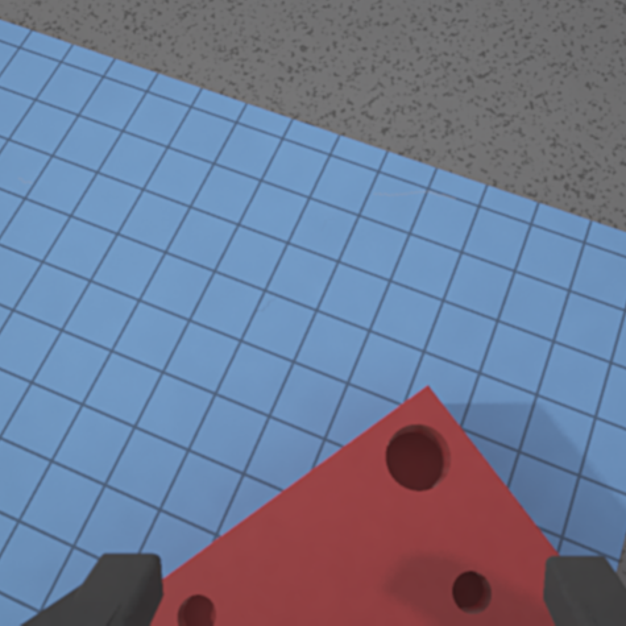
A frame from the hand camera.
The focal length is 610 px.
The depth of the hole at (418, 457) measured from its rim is 17 mm.
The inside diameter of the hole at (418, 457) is 17 mm.
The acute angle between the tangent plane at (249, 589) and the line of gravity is 90 deg.
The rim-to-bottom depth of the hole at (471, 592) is 11 mm.
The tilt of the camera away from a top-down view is 19 deg.
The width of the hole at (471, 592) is 10 mm.
